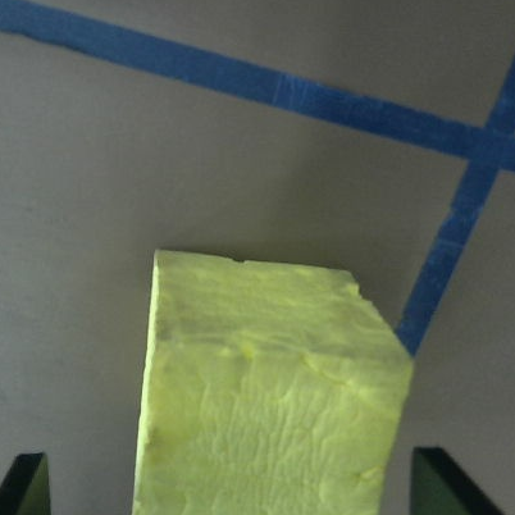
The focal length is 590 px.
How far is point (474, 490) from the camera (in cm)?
12.2
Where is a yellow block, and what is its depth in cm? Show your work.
Pixel: (276, 372)
Endpoints: (143, 396), (397, 420)
Span in the image = sqrt((397 - 143)**2 + (420 - 396)**2) = 255 px
Physical span ~ 5.8 cm
Distance from the camera = focal length * physical span / span in the image = 590 * 5.8 / 255 = 13.4 cm
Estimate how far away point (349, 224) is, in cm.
18.2
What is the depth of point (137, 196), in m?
0.180
